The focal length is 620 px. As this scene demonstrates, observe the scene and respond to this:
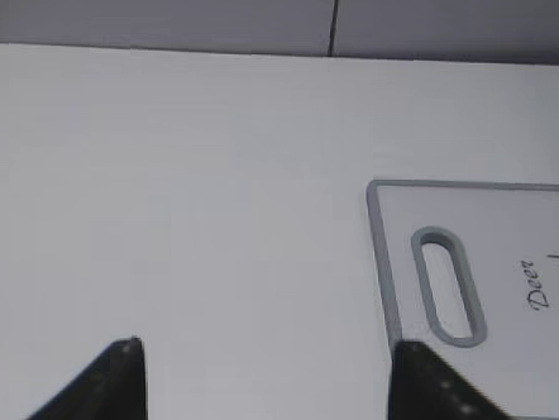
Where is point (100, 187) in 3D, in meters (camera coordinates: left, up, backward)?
(0.154, 0.019, -0.529)

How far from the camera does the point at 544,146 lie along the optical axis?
23.61 inches

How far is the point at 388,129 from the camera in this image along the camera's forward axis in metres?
0.609

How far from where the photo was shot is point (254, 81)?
65.9 centimetres

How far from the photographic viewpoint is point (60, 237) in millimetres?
486

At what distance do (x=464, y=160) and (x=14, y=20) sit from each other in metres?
0.493

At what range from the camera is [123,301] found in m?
0.444

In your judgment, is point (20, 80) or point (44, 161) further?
point (20, 80)

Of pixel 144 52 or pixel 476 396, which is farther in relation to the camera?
pixel 144 52

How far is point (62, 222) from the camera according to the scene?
498 mm

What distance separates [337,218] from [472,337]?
144 mm

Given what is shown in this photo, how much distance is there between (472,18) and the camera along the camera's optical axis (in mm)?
681

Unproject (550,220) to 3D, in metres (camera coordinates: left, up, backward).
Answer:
(-0.221, -0.009, -0.520)

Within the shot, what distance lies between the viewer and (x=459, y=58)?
2.342 feet

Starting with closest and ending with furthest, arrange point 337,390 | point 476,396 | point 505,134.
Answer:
point 476,396 < point 337,390 < point 505,134

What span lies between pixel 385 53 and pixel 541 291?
0.345m

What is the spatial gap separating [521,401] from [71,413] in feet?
1.223

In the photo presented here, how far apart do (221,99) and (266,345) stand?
0.298 meters

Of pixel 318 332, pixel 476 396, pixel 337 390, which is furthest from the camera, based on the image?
pixel 318 332

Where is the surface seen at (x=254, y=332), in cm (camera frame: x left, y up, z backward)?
(1.7, -8.5, -43.1)

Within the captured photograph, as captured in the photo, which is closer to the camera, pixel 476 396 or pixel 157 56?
pixel 476 396

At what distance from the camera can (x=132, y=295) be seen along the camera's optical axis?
44.8 centimetres

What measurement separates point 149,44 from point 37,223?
0.927 feet
